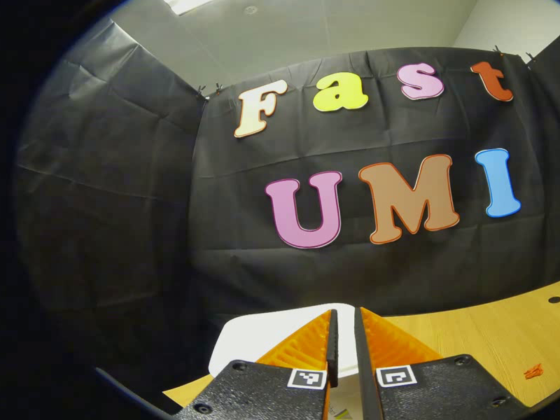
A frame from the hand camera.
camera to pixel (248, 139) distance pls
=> Around 97.7 cm.
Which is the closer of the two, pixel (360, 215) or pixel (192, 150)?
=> Pixel (360, 215).
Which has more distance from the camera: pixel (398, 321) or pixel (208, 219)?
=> Pixel (208, 219).
